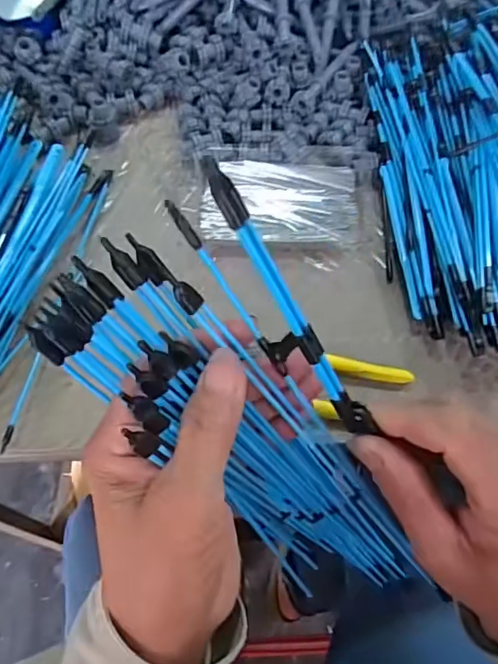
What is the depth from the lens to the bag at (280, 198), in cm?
44.8
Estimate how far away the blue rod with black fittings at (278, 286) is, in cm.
18.7
